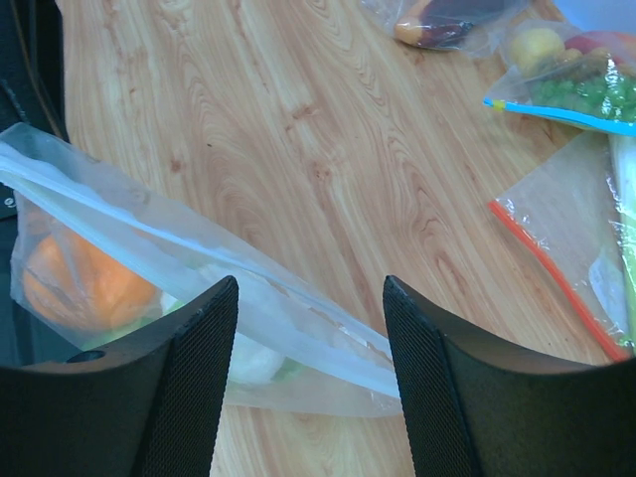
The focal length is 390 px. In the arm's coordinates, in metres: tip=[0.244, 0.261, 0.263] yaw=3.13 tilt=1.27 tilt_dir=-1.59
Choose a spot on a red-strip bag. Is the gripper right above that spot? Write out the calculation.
Red-strip bag: at (556, 262)
Where the gripper would land: (301, 357)
Offset right in the picture ~ 0.257 m
Offset up in the picture ~ 0.089 m
Picture right, in the arm's axes = (cos(yaw), sin(yaw)) = (cos(3.13), sin(3.13)) = (-1.000, 0.012)
Picture up, in the arm's axes = (-sin(yaw), cos(yaw)) = (-0.012, -1.000)
Move = offset right * picture right + offset up * picture up = 0.257 * (-1.000, 0.012) + 0.089 * (-0.012, -1.000) = (-0.258, -0.086) m
Goal = tip + move = (0.244, 0.261) + (-0.258, -0.086) = (-0.014, 0.175) m
Length of the move = sqrt((-0.258)**2 + (-0.086)**2) = 0.272 m
Lined up (within 0.02 m)? 0.272 >= 0.02, so no
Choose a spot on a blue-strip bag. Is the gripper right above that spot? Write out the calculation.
Blue-strip bag: at (571, 104)
Where the gripper would land: (301, 357)
Offset right in the picture ~ 0.292 m
Offset up in the picture ~ 0.259 m
Picture right, in the arm's axes = (cos(yaw), sin(yaw)) = (cos(3.13), sin(3.13)) = (-1.000, 0.012)
Picture up, in the arm's axes = (-sin(yaw), cos(yaw)) = (-0.012, -1.000)
Move = offset right * picture right + offset up * picture up = 0.292 * (-1.000, 0.012) + 0.259 * (-0.012, -1.000) = (-0.295, -0.255) m
Goal = tip + move = (0.244, 0.261) + (-0.295, -0.255) = (-0.051, 0.006) m
Length of the move = sqrt((-0.295)**2 + (-0.255)**2) = 0.390 m
Lined up (within 0.02 m)? 0.390 >= 0.02, so no
